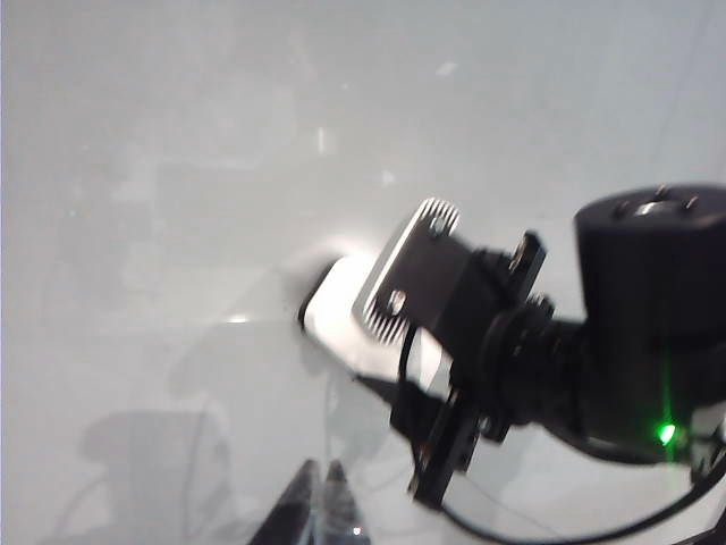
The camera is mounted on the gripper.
**Report the point-to-point distance between the board at (170, 170) and the point at (70, 165). Measure in cm. Just the number.**
4.7

**The board at (170, 170) — depth (cm)? Just the number.**
28.2

**From the camera, how far is the point at (241, 370) (cm)? Just the number.**
35.4

**Find the distance between the point at (70, 165) and the camera. Measure in cm. Just the number.**
26.3

**What's the camera-distance offset of the point at (577, 191) beyond the point at (222, 302) (cm)? Just the number.**
7.4

**What's the distance between the point at (241, 370) and the point at (577, 191) (cm)? Just the number.**
28.5

**Let me know the depth of the point at (208, 97). Measure in cm. Just the number.**
27.4

**the camera and the point at (133, 223) less than 10 centimetres apart? (yes/no)**
no

